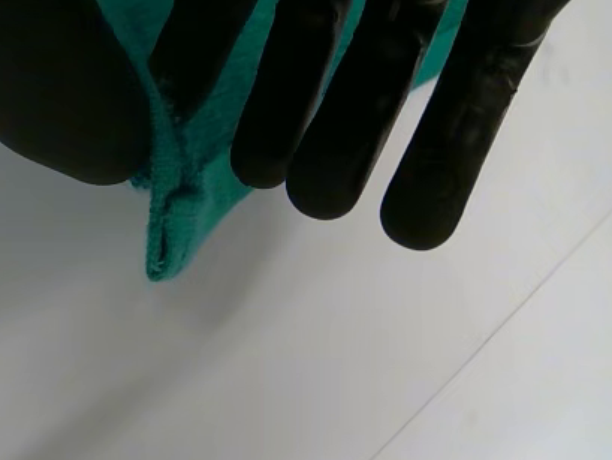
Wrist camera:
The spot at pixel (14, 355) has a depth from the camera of 17.5 cm.
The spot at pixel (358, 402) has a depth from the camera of 25.1 cm.
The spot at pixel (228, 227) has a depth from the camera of 22.5 cm.
